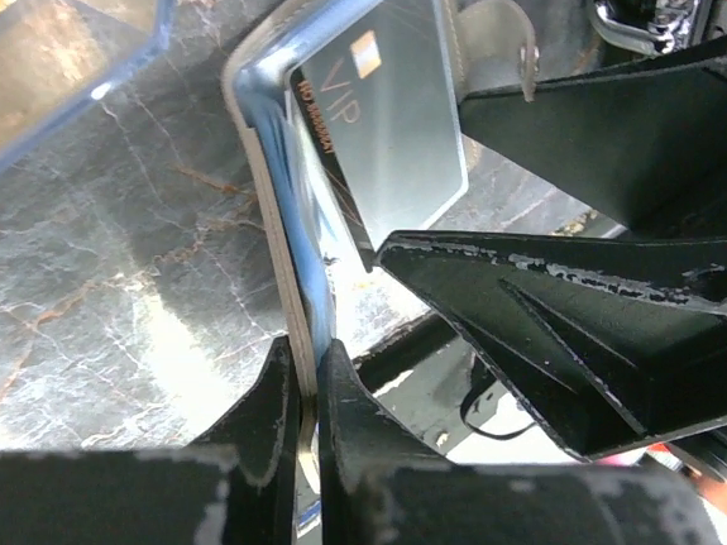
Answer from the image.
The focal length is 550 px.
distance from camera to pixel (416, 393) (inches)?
11.9 in
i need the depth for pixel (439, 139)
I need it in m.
0.195 m
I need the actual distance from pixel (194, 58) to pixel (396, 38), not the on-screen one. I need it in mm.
59 mm
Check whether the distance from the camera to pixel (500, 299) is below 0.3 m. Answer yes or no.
Yes
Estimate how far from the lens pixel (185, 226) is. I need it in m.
0.155 m
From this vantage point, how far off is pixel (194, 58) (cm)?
13.4 cm
